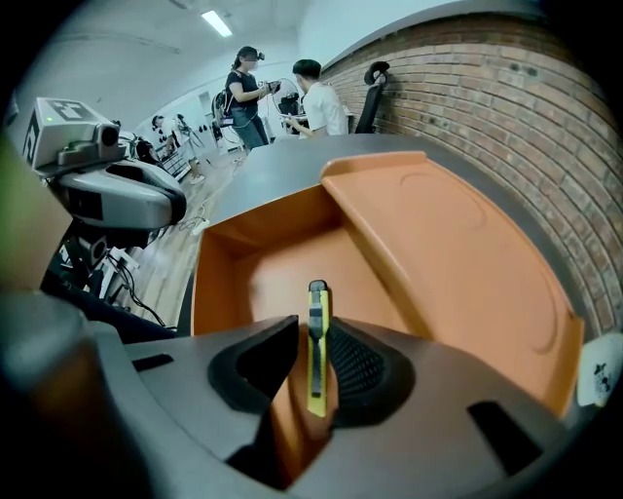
depth to the slim yellow-and-black utility knife at (316, 352) (inches): 4.0
the orange rectangular box at (209, 283) camera range (inches): 3.9
the spot at pixel (255, 313) rearward offset from the spot at pixel (406, 264) (inches): 2.2
less depth (the spot at pixel (385, 319) vs the spot at pixel (319, 203)): spot at pixel (385, 319)
depth to the spot at pixel (414, 140) (inches): 17.9
far object the spot at pixel (446, 313) vs the spot at pixel (313, 364): spot at pixel (313, 364)
